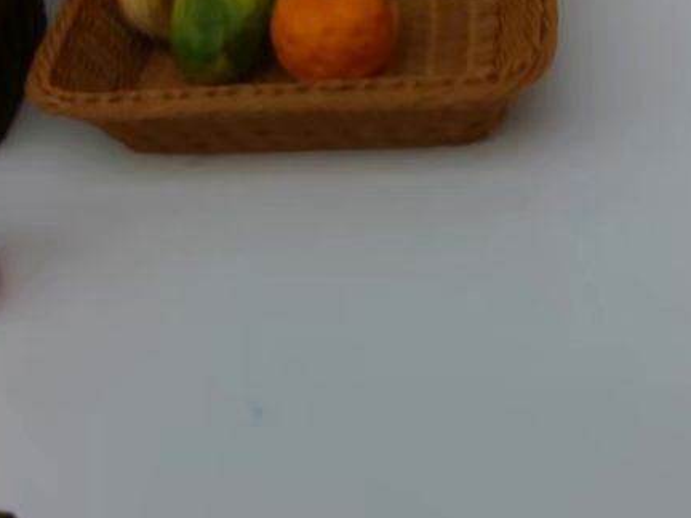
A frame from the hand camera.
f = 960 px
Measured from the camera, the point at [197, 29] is 58.3 centimetres away.
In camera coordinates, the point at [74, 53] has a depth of 59.3 centimetres.
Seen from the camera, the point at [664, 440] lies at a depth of 42.2 centimetres.
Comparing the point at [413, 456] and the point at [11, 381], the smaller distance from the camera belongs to the point at [413, 456].
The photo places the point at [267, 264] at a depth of 53.2 centimetres.
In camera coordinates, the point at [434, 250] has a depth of 51.8 centimetres.
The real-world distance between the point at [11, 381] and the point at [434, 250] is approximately 23.3 centimetres.
